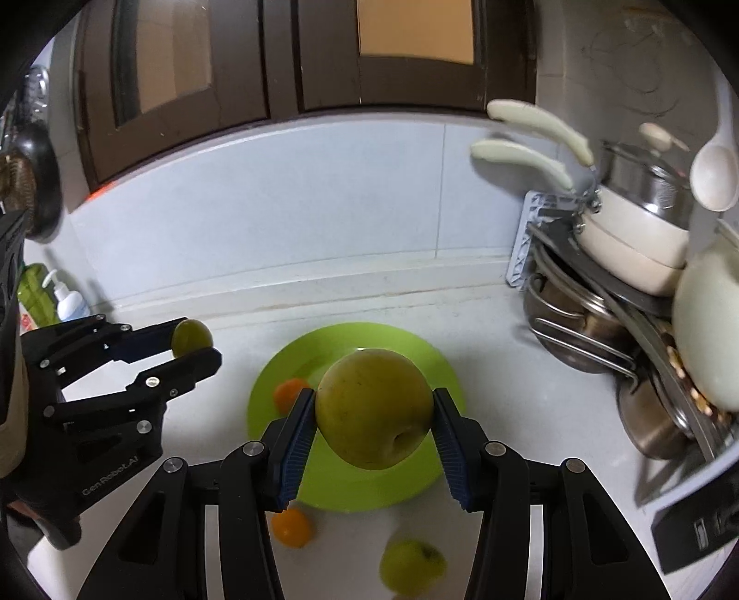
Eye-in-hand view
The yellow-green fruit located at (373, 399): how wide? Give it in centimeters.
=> Just about 4.3 cm.
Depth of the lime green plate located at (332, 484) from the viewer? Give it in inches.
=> The lime green plate located at (332, 484) sits about 8.4 in away.
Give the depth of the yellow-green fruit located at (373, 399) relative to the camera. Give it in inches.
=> About 3.7 in.
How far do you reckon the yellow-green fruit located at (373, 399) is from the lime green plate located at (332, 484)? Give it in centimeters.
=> That's roughly 17.1 cm.
